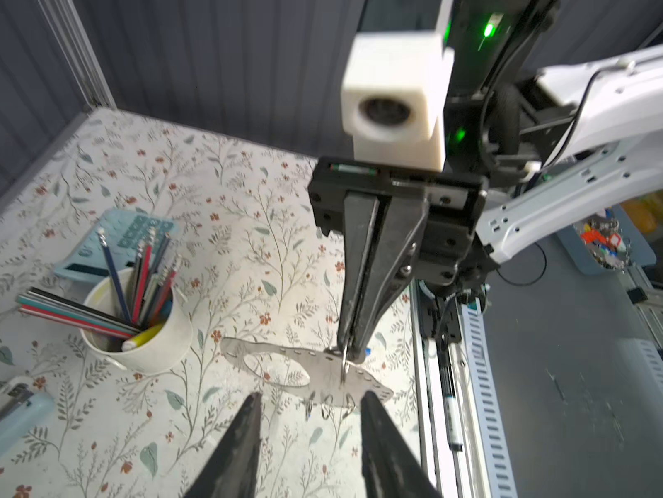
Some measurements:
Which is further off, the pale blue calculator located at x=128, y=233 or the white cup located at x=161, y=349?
the pale blue calculator
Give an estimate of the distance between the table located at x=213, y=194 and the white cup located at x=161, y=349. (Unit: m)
approximately 0.309 m
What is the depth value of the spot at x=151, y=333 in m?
approximately 0.315 m
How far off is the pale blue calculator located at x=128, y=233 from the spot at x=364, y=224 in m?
approximately 0.445 m
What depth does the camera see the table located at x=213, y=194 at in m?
approximately 0.533 m
